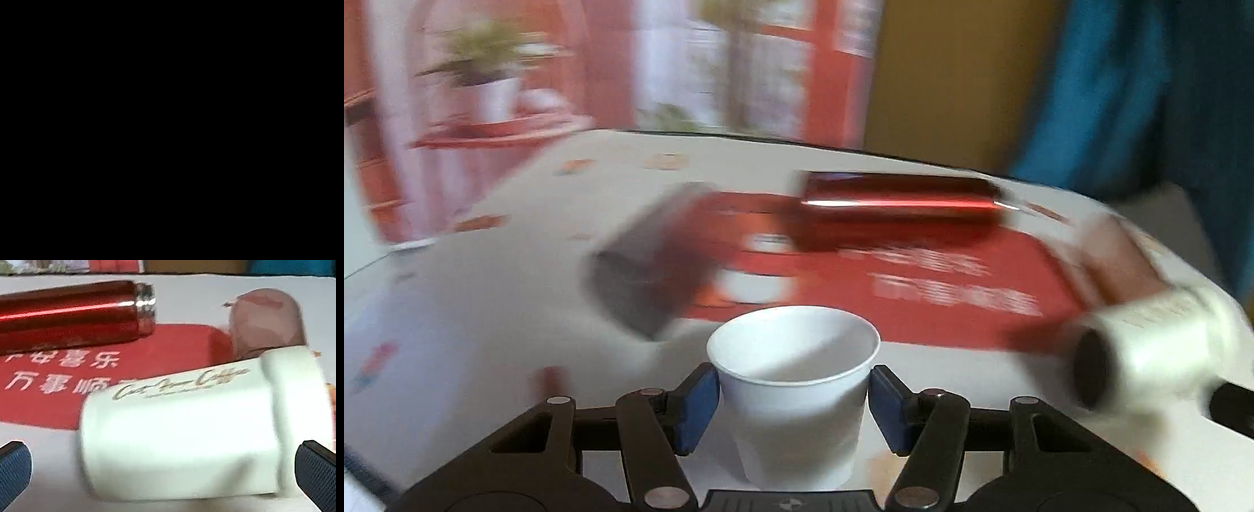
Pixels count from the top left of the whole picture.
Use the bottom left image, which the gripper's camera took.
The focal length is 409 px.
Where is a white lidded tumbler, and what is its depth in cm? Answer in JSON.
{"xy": [198, 437], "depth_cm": 20.7}
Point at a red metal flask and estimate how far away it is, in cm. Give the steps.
Location: (57, 325)
Endpoints: (54, 287), (61, 349)
Size in the image = sqrt((61 - 54)^2 + (349 - 287)^2) = 62 px
Real size: about 6.3 cm
Distance from the camera = focal length * real size / size in the image = 409 * 6.3 / 62 = 41.6 cm
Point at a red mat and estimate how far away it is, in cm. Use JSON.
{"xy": [52, 398], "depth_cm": 34.7}
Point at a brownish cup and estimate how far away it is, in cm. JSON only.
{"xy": [267, 327], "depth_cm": 32.4}
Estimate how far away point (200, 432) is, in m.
0.207
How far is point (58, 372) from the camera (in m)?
0.383
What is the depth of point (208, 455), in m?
0.205
